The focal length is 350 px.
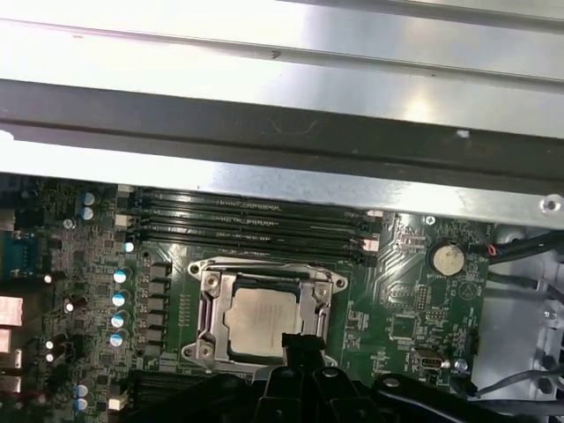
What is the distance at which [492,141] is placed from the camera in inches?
2.81

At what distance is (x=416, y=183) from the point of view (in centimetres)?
7.3

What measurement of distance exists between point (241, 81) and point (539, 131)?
21.5 cm

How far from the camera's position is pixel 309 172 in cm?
7.2

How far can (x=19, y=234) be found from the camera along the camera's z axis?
221mm

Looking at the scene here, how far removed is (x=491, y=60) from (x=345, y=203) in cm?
24.0

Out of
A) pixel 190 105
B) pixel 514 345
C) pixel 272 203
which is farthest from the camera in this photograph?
pixel 514 345

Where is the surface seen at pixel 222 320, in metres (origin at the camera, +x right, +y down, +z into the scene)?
(-0.038, 0.067, 0.224)

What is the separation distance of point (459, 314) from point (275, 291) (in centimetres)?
12.5

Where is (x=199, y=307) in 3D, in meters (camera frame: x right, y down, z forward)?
(-0.053, 0.059, 0.224)

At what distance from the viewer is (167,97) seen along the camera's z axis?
0.229ft

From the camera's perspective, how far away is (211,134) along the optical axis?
0.232ft

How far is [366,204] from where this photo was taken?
73mm

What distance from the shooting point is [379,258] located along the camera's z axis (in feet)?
0.748

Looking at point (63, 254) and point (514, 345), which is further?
point (514, 345)

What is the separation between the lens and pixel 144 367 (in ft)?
0.762

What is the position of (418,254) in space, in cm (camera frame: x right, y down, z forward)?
(9.0, 2.5, 22.8)

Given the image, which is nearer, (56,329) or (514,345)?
(56,329)

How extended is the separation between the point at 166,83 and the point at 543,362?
33.5 cm

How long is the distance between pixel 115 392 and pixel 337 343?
5.66 inches

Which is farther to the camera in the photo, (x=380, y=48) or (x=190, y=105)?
(x=380, y=48)

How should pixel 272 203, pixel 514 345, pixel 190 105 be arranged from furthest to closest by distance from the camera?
pixel 514 345 > pixel 272 203 > pixel 190 105

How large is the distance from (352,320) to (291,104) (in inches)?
6.03
